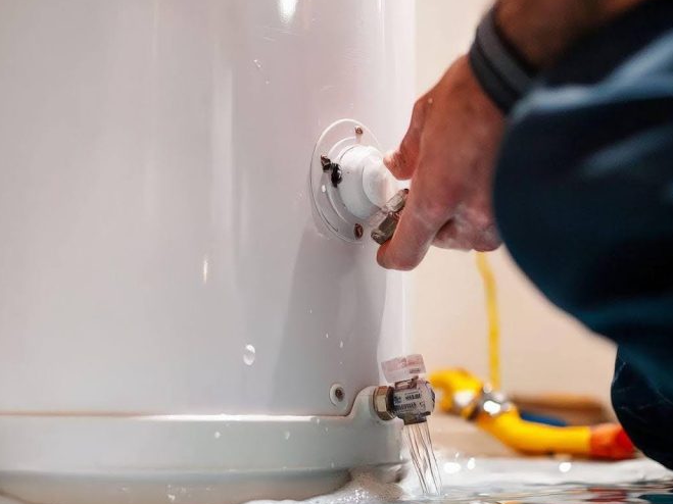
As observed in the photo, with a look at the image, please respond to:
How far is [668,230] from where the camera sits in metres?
0.28

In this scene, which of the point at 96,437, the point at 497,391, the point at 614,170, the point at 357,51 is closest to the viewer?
the point at 614,170

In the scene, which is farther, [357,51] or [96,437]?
[357,51]

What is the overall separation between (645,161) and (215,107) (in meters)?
0.29

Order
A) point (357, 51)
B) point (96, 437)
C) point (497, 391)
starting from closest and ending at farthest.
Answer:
point (96, 437) < point (357, 51) < point (497, 391)

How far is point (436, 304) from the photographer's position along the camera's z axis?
1.24m

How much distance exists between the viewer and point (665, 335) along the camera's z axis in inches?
11.9

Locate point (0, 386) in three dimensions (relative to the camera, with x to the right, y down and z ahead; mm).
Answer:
(-189, 75, 497)

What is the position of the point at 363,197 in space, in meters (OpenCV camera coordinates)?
(0.02, -0.03, 0.55)

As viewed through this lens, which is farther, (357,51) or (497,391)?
(497,391)

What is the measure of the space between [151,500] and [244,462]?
0.06 meters

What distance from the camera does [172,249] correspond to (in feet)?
1.63

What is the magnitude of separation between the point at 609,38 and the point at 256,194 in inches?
10.0

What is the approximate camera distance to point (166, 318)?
0.49m

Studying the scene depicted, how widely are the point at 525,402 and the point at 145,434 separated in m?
0.82

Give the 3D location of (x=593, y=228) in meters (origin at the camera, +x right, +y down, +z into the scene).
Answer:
(0.09, -0.01, 0.30)

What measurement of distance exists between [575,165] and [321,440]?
0.28 m

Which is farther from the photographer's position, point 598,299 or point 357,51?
point 357,51

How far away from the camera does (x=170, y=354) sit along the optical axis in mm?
489

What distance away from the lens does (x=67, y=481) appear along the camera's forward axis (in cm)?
49

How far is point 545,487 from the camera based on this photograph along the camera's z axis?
62cm

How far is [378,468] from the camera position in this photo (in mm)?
578

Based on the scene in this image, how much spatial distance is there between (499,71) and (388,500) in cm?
28
